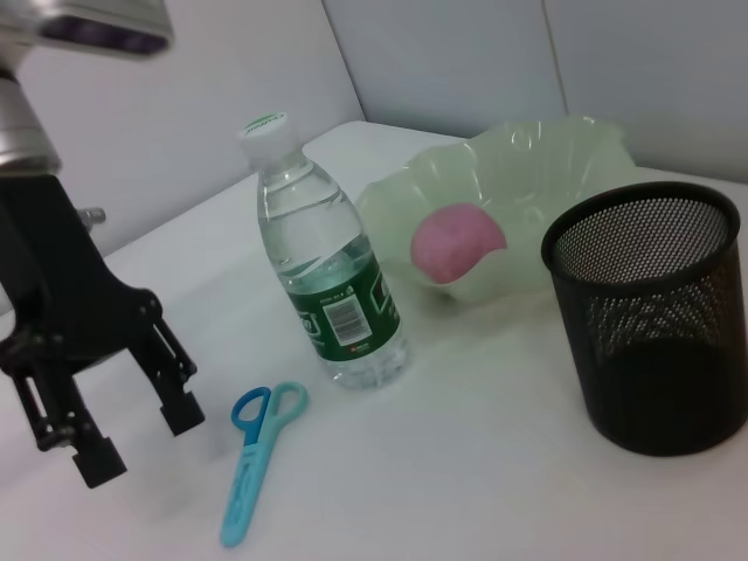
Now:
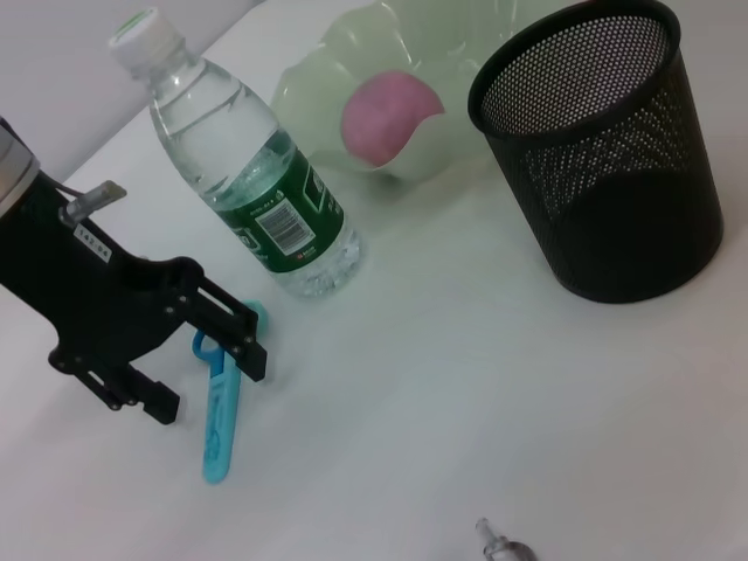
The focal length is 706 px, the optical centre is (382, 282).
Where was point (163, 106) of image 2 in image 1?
[269, 193]
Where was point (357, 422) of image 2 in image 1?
[376, 516]
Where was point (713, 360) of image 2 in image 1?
[727, 526]
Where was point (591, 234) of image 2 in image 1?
[632, 384]
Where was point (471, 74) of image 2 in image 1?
[536, 220]
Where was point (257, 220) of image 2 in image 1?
[324, 308]
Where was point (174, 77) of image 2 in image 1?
[286, 172]
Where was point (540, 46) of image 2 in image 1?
[612, 210]
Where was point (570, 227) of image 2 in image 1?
[613, 373]
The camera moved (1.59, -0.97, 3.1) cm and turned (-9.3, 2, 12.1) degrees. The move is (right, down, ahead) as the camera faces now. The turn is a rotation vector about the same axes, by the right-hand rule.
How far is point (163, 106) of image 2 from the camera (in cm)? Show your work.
Same point in image 1: (269, 193)
Lens distortion: small
Corrected for the turn = (269, 193) rotated by (9.3, -2, -12.1) degrees = (211, 103)
Shift in x = 211 - 163 = 48 px
Pixels from centre = 211 - 382 = -171 px
Depth = (focal length * move right - pixels from centre * move ahead) / shift = (706 * 1.59 - (-171) * 3.1) / 48 = (1122.54 - (-530.1)) / 48 = 1652.64 / 48 = 34.4 cm
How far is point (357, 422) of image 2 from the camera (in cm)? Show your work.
Same point in image 1: (376, 516)
Lens distortion: small
Corrected for the turn = (376, 516) rotated by (9.3, -2, -12.1) degrees = (388, 394)
Shift in x = 388 - 357 = 31 px
Pixels from centre = 388 - 382 = 6 px
Depth = (focal length * move right - pixels from centre * move ahead) / shift = (706 * 1.59 - 6 * 3.1) / 31 = (1122.54 - 18.6) / 31 = 1103.94 / 31 = 35.6 cm
